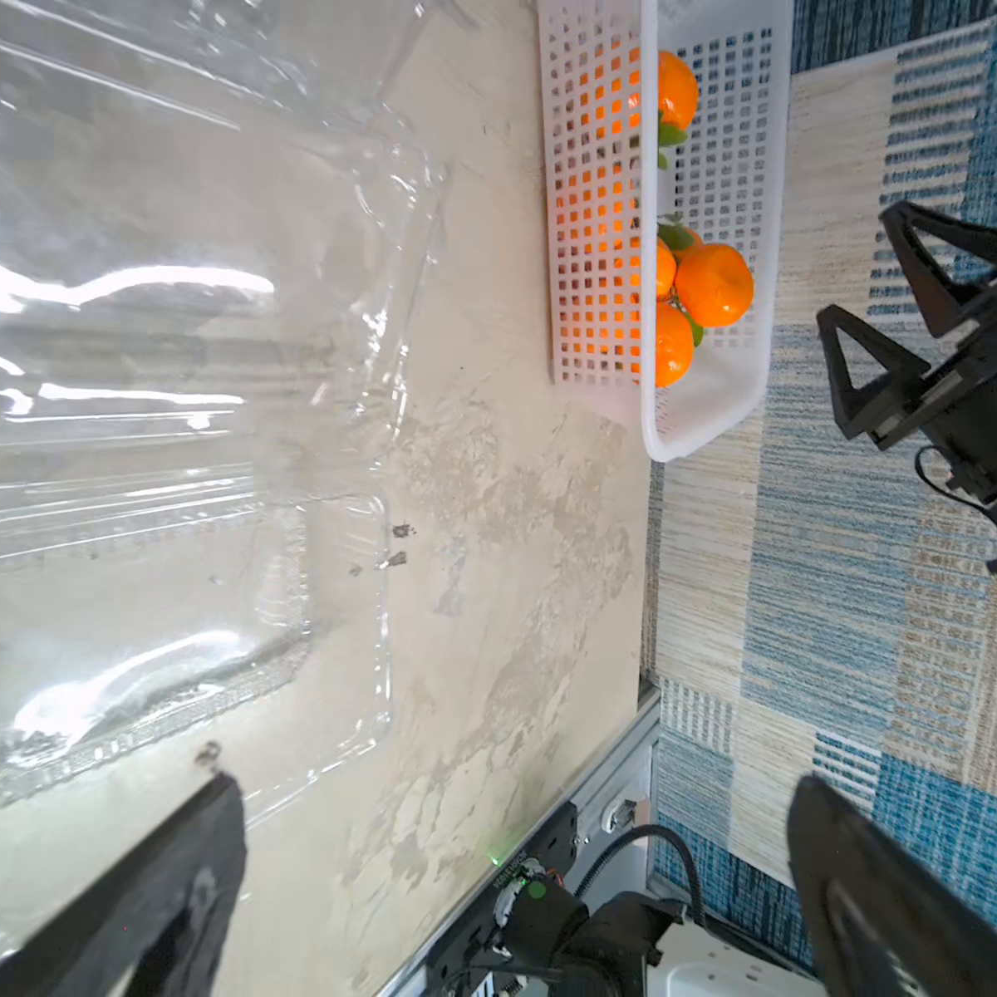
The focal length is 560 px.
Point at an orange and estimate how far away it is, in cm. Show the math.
Location: (714, 285)
Opposite edges: (695, 248), (733, 323)
Span in pixels = √((733 - 695)² + (323 - 248)²) = 84 px
Physical span ≈ 6.6 cm
Depth = focal length × physical span / span in pixels = 560 × 6.6 / 84 = 44.0 cm
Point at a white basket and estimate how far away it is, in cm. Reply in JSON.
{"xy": [720, 184], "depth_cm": 52.9}
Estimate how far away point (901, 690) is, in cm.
55.0
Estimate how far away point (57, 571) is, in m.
0.22
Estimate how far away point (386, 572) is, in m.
0.34
